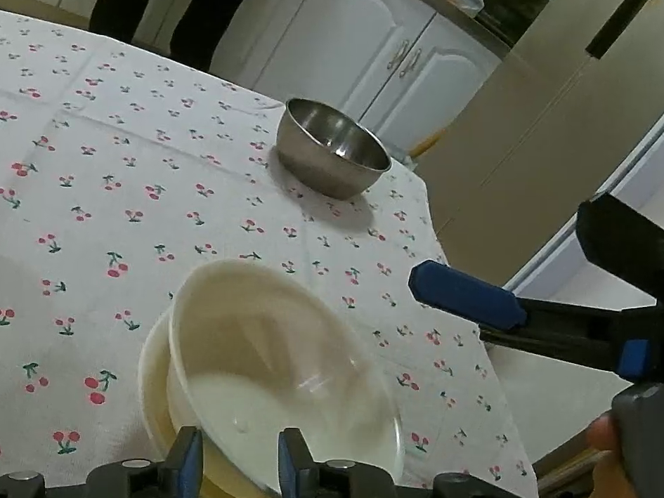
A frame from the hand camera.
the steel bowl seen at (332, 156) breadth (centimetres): 8.1
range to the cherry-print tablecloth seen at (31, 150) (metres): 0.258
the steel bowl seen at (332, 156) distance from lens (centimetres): 34.5
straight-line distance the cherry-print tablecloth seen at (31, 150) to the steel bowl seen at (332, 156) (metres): 0.196
